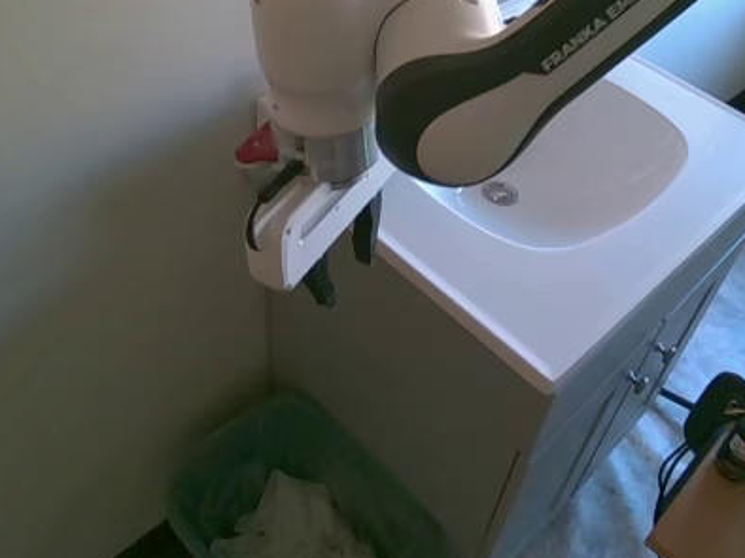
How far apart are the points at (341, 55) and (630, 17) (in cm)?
19.2
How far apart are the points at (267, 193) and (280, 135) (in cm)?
4.8
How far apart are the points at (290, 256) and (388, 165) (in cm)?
14.2
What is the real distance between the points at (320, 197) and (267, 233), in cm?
5.3
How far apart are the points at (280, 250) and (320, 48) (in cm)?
16.4
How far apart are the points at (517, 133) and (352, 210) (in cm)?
22.9
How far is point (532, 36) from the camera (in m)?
0.443
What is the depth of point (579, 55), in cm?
45.4
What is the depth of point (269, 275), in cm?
59.7
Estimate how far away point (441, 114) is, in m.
0.454
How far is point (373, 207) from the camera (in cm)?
71.1
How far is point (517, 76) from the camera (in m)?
0.451
